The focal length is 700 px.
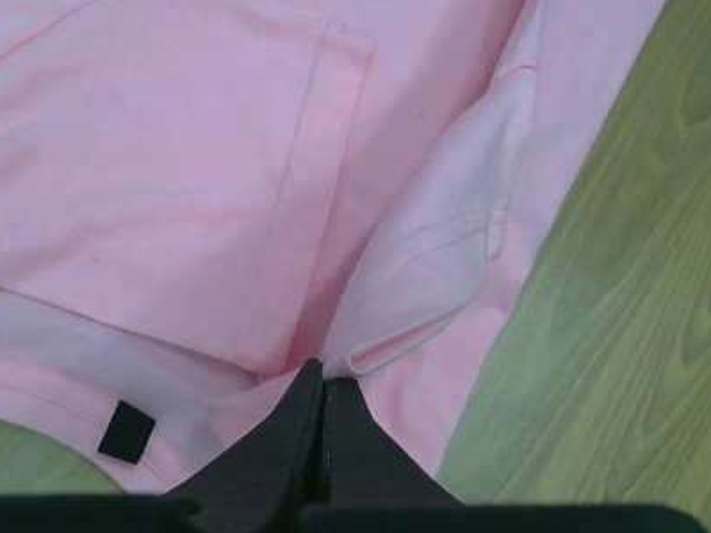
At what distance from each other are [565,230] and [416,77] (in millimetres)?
107

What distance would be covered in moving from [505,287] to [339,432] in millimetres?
242

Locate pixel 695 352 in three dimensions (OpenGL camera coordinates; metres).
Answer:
(0.176, -0.044, -0.356)

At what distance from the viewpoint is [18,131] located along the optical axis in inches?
11.02

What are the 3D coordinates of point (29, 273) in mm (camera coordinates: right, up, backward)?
(-125, -3, -267)

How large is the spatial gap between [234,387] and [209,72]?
139mm

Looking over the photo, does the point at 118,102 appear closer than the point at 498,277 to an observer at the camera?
Yes

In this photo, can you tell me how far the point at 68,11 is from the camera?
29.8cm

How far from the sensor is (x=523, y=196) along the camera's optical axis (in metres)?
0.345

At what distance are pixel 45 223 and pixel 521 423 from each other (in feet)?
0.724

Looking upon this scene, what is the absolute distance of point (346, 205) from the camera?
0.312 metres

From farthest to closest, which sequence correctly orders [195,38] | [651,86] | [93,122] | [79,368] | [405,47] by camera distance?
[651,86] > [405,47] > [195,38] > [93,122] > [79,368]

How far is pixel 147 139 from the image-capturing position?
0.294 meters

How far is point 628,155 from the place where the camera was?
1.235 feet

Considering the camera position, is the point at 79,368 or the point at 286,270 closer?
the point at 79,368

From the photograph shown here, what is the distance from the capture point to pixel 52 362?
0.262 meters

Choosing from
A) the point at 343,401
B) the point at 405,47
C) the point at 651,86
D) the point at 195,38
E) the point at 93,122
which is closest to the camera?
the point at 343,401

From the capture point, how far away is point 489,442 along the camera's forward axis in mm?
309

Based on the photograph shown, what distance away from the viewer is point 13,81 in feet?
0.929

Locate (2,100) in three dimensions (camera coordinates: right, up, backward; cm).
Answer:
(-14.2, 6.6, -28.1)

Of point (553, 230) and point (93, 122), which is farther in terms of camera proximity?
point (553, 230)

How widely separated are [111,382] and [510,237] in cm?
19.2

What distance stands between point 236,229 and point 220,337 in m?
0.047
